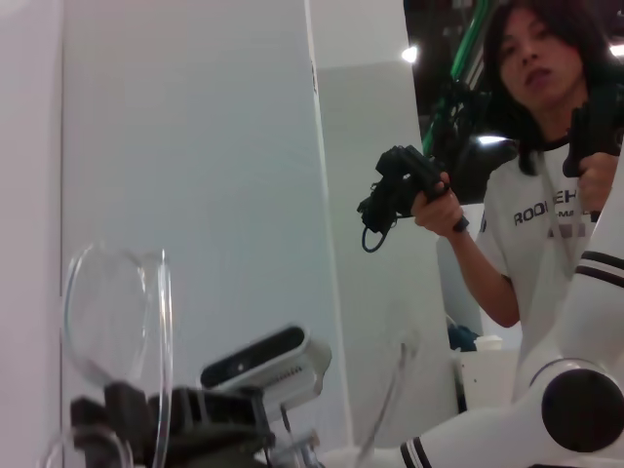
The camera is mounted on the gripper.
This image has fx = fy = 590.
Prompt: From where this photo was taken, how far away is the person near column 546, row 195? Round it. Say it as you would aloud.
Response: One hundred three centimetres.

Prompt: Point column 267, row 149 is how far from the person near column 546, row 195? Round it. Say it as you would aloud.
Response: Fifty centimetres.

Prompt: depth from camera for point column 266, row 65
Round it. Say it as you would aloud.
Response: Ninety-one centimetres.

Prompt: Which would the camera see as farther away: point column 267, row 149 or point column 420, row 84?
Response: Point column 420, row 84.

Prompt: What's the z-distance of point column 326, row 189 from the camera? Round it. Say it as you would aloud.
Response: Eighty-seven centimetres.

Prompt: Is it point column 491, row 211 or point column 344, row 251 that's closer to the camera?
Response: Point column 491, row 211.

